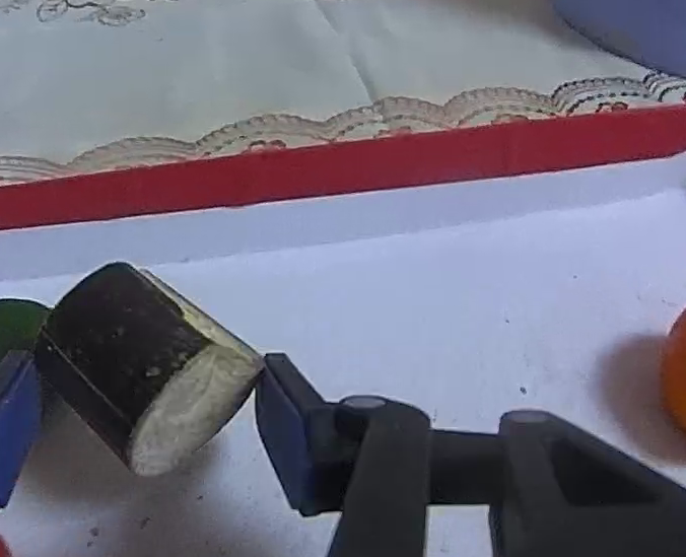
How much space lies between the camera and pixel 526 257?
0.808ft

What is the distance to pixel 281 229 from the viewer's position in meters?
0.241

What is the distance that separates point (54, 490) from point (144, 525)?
0.086 feet

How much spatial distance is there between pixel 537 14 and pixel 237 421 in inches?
11.43

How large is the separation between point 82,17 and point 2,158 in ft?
0.429

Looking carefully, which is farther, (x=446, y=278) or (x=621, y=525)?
(x=446, y=278)

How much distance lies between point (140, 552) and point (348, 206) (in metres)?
0.125

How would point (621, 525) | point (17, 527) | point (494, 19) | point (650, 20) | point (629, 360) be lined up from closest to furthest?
1. point (621, 525)
2. point (17, 527)
3. point (629, 360)
4. point (650, 20)
5. point (494, 19)

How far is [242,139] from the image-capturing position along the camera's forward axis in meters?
0.296

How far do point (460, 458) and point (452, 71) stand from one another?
266 mm

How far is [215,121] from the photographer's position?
30.6 cm

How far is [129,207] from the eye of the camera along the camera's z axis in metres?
0.227

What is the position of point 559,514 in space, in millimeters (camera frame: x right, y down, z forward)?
(25, 27, 80)

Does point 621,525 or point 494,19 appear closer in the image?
point 621,525

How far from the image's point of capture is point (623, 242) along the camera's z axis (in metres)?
0.252

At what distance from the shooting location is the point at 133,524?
0.175 meters

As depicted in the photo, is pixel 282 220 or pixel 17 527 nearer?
pixel 17 527

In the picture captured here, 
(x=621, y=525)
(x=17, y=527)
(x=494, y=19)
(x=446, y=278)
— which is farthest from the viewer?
(x=494, y=19)

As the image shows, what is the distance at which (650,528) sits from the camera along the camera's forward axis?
2.98 inches

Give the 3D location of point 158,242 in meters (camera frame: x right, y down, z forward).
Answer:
(-0.058, -0.011, 0.234)

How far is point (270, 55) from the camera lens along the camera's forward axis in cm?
34.6

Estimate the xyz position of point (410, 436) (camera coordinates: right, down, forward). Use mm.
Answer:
(9, 21, 99)

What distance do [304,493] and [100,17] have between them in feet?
1.118
